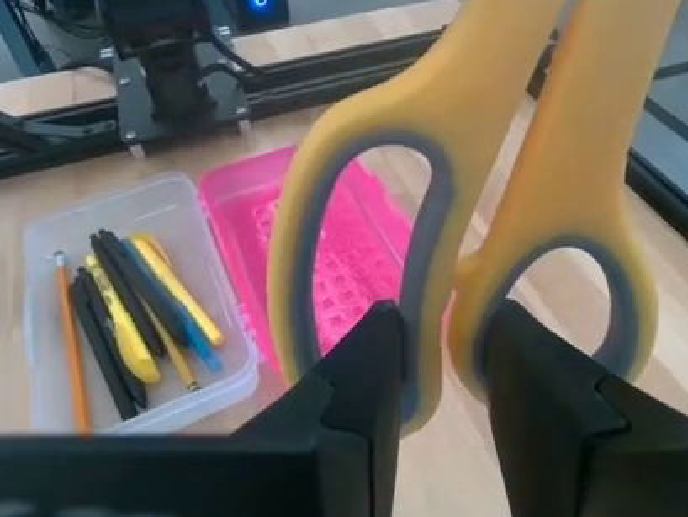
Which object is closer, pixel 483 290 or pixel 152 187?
pixel 483 290

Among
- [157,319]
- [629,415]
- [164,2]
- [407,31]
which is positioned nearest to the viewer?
[629,415]

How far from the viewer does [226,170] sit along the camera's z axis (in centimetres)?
48.2

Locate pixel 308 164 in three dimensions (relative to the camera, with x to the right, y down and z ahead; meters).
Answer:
(-0.005, -0.015, 0.084)

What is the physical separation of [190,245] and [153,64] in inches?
7.20

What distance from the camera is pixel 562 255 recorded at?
0.419 metres

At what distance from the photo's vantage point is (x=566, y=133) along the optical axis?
84 millimetres

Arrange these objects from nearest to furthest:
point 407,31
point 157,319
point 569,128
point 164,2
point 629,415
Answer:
point 629,415 → point 569,128 → point 157,319 → point 164,2 → point 407,31

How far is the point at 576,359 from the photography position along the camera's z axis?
0.075 metres

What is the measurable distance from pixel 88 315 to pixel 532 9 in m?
0.393

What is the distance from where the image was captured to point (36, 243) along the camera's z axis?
0.463m

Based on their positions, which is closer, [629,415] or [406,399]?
[629,415]

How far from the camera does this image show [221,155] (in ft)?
1.739

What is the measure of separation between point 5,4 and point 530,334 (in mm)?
1739

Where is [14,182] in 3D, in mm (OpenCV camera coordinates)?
(-304, -70, 521)

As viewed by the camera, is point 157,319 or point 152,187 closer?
point 157,319

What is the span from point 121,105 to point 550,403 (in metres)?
0.560

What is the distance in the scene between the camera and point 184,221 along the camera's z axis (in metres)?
0.457

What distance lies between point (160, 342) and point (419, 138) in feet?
1.125

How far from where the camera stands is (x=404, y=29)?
67.3 centimetres

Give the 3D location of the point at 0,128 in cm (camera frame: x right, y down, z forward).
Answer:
(-30.2, -11.5, 49.6)

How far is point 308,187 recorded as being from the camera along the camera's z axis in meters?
0.085

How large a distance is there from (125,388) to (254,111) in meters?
0.311
